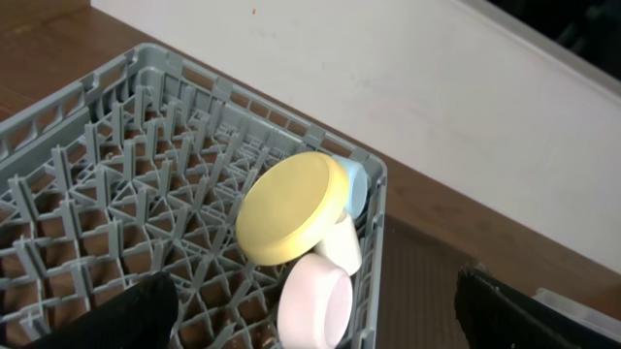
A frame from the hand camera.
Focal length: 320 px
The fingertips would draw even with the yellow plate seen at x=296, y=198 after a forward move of twenty-nine centimetres.
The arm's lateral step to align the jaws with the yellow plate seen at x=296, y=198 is two centimetres to the left.
